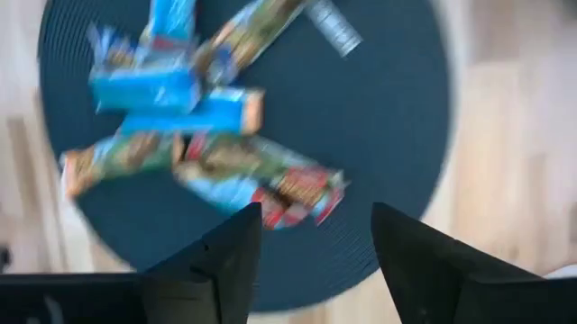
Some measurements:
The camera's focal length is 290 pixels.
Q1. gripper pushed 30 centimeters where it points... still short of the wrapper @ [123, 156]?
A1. No.

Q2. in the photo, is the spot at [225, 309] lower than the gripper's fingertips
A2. Yes.

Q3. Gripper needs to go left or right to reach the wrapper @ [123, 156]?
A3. Left.

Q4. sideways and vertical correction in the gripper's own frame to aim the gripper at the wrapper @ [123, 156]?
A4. Left by 15.8 centimeters, down by 2.8 centimeters.

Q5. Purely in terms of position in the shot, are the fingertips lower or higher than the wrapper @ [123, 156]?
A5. Lower.

